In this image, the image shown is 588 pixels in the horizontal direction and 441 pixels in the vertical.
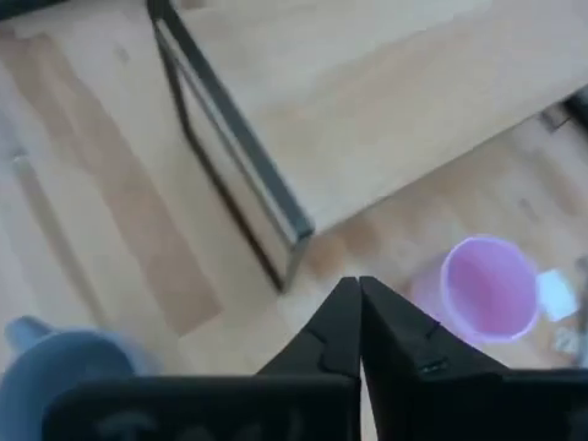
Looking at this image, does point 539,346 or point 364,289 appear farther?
point 539,346

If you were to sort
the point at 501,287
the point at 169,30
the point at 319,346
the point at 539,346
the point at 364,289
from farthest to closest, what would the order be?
the point at 539,346
the point at 501,287
the point at 169,30
the point at 364,289
the point at 319,346

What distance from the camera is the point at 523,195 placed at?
44.6cm

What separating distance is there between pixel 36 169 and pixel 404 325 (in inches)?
16.91

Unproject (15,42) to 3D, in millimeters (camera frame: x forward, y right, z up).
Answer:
(448, -302, 194)

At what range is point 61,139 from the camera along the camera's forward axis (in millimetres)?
413

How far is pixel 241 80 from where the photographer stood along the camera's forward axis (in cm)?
28.2

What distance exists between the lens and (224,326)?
1.198 feet

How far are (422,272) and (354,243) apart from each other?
0.238 feet

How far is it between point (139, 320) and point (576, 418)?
1.218 ft

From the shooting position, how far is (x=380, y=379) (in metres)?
0.08

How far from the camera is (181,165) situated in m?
0.42

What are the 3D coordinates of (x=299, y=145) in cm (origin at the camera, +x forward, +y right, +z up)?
(26.8, 0.4, 5.1)

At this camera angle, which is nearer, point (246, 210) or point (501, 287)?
point (501, 287)

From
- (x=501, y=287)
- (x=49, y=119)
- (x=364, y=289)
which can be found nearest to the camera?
(x=364, y=289)

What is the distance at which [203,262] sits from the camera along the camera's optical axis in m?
0.38

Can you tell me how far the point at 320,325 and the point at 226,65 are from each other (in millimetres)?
253

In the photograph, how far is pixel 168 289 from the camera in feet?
1.22

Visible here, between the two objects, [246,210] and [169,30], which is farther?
[246,210]

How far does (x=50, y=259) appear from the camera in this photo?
0.37 metres

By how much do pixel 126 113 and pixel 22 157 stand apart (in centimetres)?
10.7

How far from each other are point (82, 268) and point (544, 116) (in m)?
0.56

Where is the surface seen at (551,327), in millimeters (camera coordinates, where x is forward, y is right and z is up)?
(393, 267, -111)
